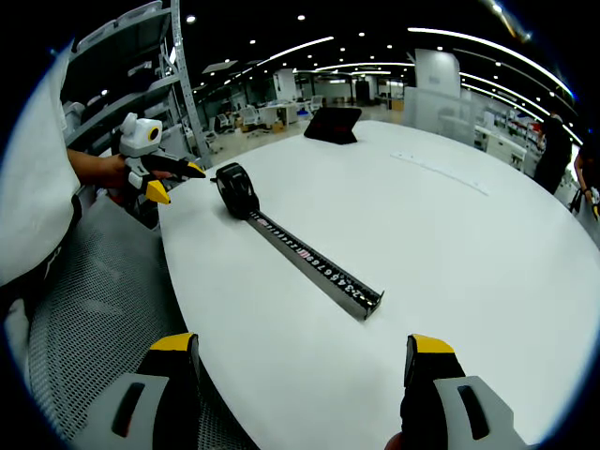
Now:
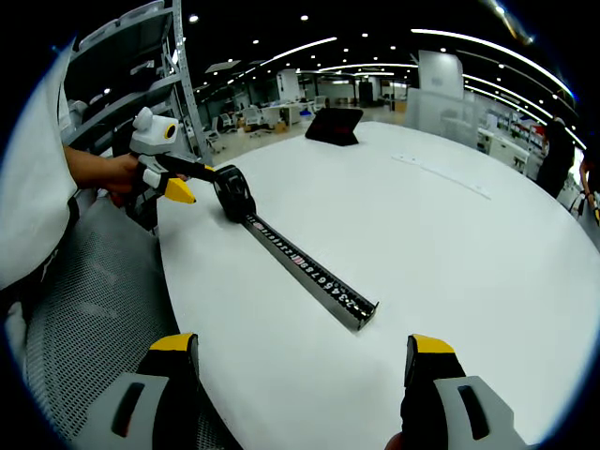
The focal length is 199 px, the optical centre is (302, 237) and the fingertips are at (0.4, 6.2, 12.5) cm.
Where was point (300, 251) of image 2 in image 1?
[305, 245]
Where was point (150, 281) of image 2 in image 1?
[154, 278]
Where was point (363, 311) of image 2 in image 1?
[369, 301]
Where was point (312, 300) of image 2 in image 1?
[318, 292]
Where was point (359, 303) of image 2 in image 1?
[365, 293]
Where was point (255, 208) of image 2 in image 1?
[258, 205]
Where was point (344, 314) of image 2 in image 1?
[351, 304]
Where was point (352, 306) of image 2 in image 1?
[358, 296]
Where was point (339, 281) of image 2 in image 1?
[345, 273]
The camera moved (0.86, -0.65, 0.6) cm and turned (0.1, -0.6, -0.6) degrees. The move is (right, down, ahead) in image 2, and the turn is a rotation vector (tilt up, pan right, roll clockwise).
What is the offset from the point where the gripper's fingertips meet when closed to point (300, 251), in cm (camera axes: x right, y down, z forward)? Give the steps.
In image 1: (305, 245)
Lens distortion: small
Without the rotation = (305, 245) rotated by (-0.1, 0.6, 0.6) degrees = (307, 245)
Parallax in x = 307 - 300 = 7 px, too small to triangulate
Estimated depth ≈ 23.7 cm
Right of the camera = (x - centre x) × depth / focal length = (300 - 302) × 23.7 / 199 = -0.2 cm
Down from the camera = (y - centre y) × depth / focal length = (251 - 237) × 23.7 / 199 = 1.7 cm
Offset = (right, down, depth) - fingertips = (-0.2, 1.7, 23.7) - (0.4, 6.2, 12.5) = (-0.6, -4.5, 11.2) cm
Is that point where the fingertips would close? no
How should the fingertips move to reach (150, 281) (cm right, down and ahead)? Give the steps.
In image 1: (154, 278)
Lens distortion: too large to triangulate
Estimated depth ≈ 23.9 cm
Right of the camera ≈ -23.7 cm
Down from the camera ≈ 6.9 cm
Offset = (right, down, depth) - fingertips = (-23.7, 6.9, 23.9) - (0.4, 6.2, 12.5) = (-24.1, 0.7, 11.4) cm
Is that point where the fingertips would close? no
